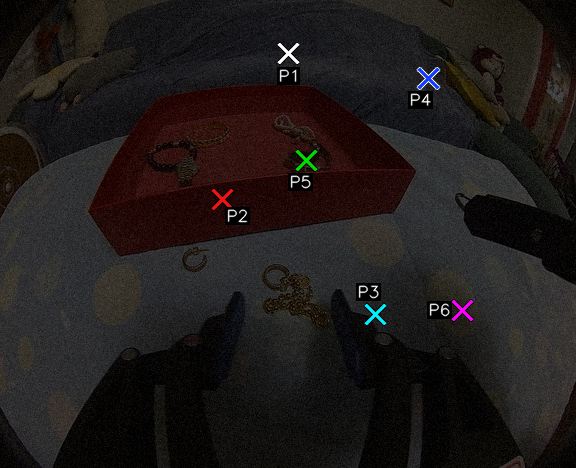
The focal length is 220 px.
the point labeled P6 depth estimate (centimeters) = 13.4
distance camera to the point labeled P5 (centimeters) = 21.2
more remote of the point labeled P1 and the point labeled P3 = point labeled P1
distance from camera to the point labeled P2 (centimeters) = 12.7
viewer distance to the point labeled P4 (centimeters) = 82.5
